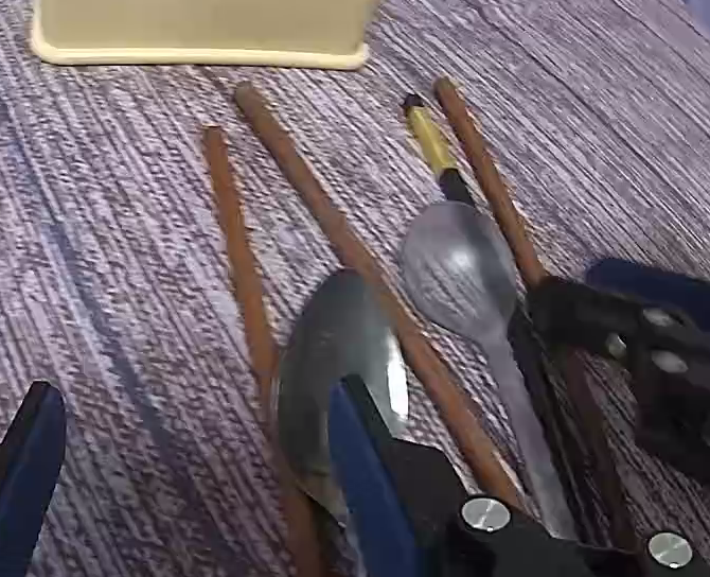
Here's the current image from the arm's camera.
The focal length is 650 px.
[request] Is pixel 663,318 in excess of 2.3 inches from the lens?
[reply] Yep
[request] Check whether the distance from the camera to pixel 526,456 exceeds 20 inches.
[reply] Nope
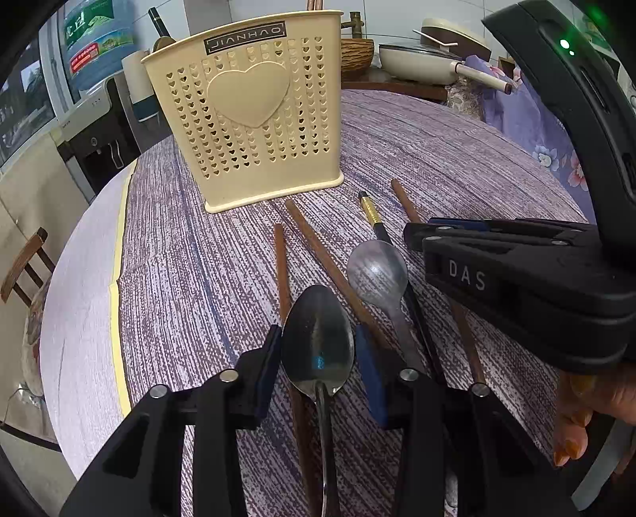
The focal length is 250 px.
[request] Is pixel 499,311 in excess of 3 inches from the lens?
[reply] Nope
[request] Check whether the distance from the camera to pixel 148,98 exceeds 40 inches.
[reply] Nope
